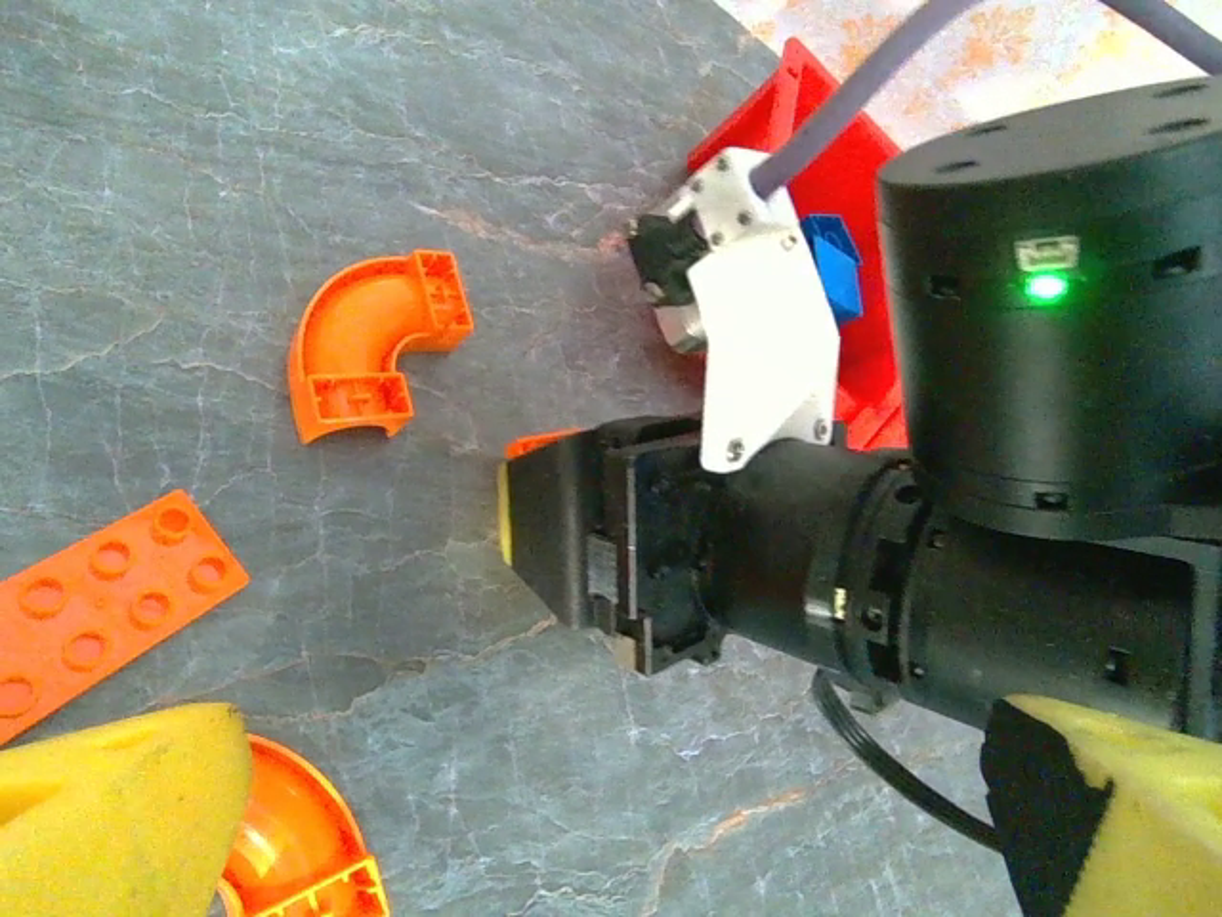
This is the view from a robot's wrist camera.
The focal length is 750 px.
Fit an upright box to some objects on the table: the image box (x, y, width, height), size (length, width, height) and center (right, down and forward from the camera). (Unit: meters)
orange curved toy block: [288, 250, 186, 193], [0.086, 0.046, 0.018], [-0.081, -0.039, 0.254] m

